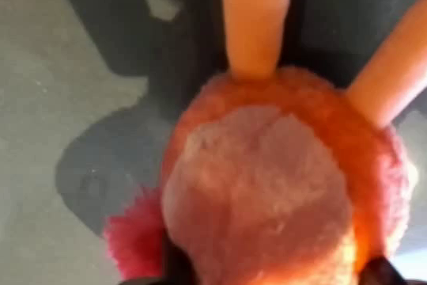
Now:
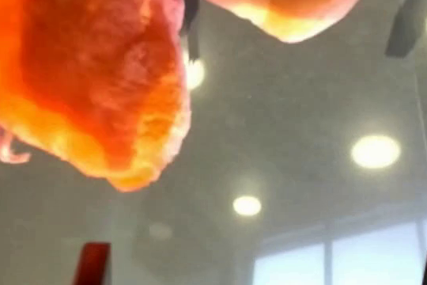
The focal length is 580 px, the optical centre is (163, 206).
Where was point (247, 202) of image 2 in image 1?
hidden
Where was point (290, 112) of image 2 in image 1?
hidden
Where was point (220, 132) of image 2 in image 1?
hidden
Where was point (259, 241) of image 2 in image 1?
out of view
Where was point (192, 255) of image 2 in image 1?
out of view
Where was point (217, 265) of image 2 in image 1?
out of view
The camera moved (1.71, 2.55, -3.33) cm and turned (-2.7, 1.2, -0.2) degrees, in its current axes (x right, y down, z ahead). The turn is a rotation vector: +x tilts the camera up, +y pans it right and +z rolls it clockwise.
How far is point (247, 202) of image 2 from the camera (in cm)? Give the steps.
In image 1: hidden, so can't triangulate
Depth: about 30.4 cm
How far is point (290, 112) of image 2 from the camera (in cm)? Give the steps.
In image 1: hidden, so can't triangulate
Depth: about 25.2 cm
